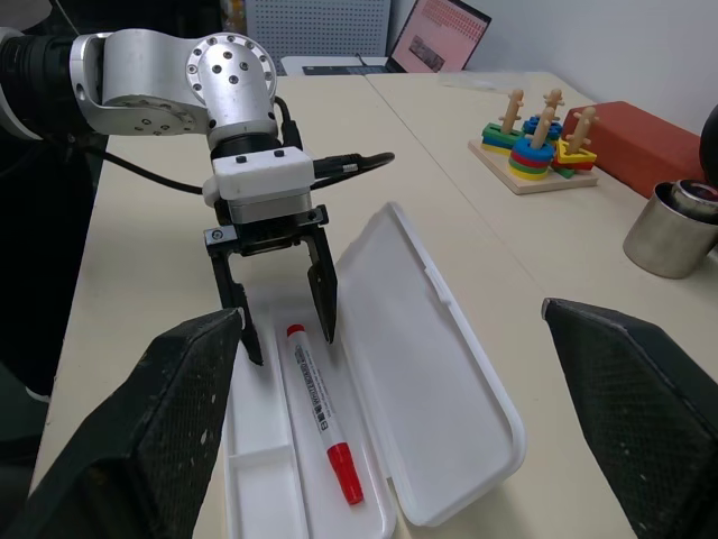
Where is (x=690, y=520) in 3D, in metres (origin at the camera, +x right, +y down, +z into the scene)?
(0.046, 0.034, 0.060)

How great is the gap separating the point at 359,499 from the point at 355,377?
8.0cm

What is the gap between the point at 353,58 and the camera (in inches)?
46.42

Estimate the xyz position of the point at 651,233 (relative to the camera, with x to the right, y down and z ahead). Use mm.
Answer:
(285, -35, 420)

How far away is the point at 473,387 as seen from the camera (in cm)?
21.4

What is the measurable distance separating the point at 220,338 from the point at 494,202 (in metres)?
0.461

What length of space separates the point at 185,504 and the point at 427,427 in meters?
0.188

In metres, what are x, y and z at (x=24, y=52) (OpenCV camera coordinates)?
(-0.195, -0.128, 0.259)

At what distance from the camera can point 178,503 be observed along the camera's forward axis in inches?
2.63

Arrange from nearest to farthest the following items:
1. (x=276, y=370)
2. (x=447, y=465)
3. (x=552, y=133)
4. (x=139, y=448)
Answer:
(x=139, y=448) < (x=447, y=465) < (x=276, y=370) < (x=552, y=133)

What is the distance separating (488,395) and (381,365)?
92 mm

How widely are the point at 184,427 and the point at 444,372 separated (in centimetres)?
18.3

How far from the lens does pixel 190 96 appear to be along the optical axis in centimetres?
26.4

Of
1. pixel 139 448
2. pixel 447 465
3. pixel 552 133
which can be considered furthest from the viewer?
pixel 552 133

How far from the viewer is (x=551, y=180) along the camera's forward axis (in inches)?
20.75

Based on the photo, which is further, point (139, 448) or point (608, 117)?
point (608, 117)

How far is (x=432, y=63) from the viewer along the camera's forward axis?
96.9 centimetres

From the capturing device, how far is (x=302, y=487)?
0.831 feet

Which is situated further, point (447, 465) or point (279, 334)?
point (279, 334)

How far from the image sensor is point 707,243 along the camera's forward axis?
40.4 cm

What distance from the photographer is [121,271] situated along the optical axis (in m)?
0.365

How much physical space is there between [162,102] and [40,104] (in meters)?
0.080
